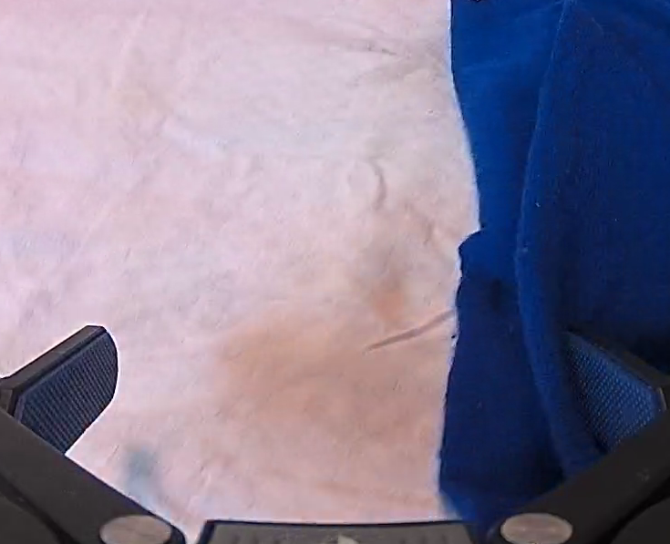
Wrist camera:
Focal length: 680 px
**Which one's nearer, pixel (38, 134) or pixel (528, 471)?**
pixel (528, 471)

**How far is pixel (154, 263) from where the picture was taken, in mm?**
roughly 212 millimetres

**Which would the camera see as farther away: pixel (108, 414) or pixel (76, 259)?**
pixel (76, 259)

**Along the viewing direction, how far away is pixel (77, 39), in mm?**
roughly 304 millimetres

